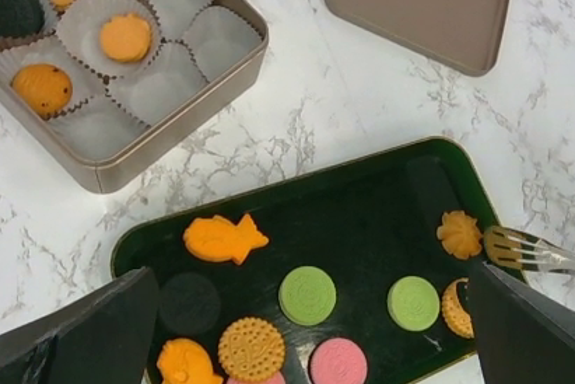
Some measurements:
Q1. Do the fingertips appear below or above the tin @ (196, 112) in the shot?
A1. below

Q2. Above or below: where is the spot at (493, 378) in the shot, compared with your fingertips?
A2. below

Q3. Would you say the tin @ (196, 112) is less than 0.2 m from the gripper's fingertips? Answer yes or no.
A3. no

